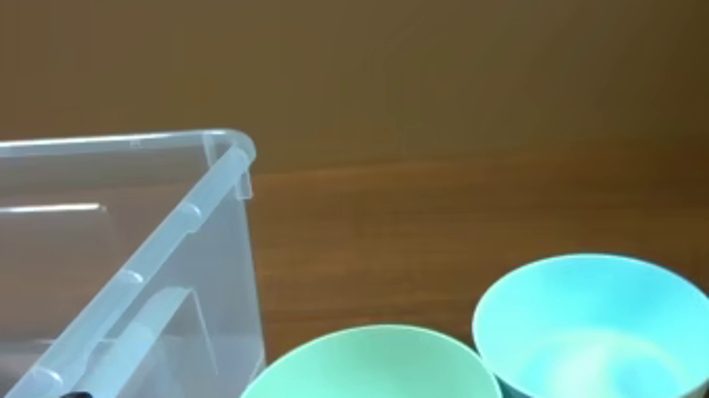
What distance separates pixel x=129, y=197 from the container at x=181, y=258?
129 mm
Let me know the depth of pixel x=554, y=294.
385 mm
The container at x=181, y=258 vs pixel x=11, y=352: is the first one farther from the camera? Return a boolean.
false
Please give distance of pixel x=554, y=294 from pixel x=617, y=147.
264 mm
